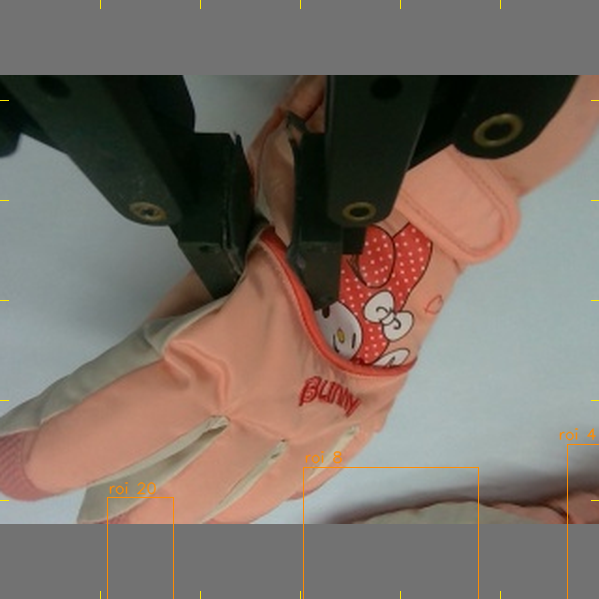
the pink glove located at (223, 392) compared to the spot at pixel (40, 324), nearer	the pink glove located at (223, 392)
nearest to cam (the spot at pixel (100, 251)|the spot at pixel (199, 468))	the spot at pixel (199, 468)
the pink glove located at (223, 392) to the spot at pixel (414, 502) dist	19.2 cm
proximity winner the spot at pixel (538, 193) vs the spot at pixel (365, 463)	the spot at pixel (538, 193)
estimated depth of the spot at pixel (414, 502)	23.5 cm
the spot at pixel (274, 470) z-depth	12.0 cm
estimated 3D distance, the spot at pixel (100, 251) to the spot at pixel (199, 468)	10.1 cm
